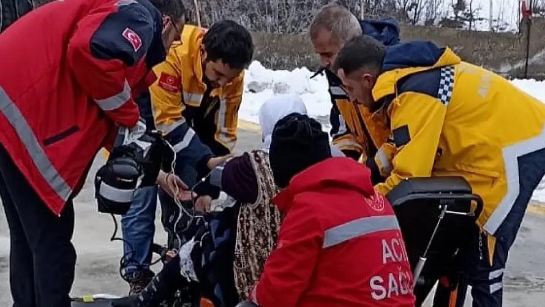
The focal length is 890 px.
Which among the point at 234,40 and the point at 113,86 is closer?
the point at 113,86

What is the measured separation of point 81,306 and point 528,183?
1.92m

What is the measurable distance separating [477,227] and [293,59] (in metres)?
12.8

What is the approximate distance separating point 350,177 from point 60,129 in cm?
113

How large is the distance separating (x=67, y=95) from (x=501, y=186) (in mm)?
1642

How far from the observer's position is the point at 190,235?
4043mm

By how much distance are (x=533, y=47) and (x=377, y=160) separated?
40.9ft

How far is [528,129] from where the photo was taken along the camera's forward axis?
11.2 ft

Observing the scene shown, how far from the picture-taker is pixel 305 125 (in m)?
2.84

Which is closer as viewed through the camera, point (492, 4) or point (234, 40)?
point (234, 40)

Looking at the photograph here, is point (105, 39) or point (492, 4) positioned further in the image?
point (492, 4)

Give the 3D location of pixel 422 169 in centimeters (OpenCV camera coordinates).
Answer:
(55, 6, 328)

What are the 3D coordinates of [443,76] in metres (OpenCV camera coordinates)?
(0.65, -0.29, 3.40)

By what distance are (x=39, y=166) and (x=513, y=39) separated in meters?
13.2

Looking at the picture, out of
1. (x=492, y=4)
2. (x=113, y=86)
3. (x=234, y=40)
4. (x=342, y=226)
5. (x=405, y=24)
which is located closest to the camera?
(x=342, y=226)

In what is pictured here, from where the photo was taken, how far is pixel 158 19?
339 cm

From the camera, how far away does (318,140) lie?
111 inches

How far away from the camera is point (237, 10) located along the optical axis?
2013 cm

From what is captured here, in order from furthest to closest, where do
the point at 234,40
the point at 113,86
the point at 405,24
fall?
the point at 405,24
the point at 234,40
the point at 113,86

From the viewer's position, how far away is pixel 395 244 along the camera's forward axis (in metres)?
2.73

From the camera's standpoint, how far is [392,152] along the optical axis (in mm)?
3525

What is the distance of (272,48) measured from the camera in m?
16.1

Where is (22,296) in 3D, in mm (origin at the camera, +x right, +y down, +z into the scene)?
(-996, 572, 3552)
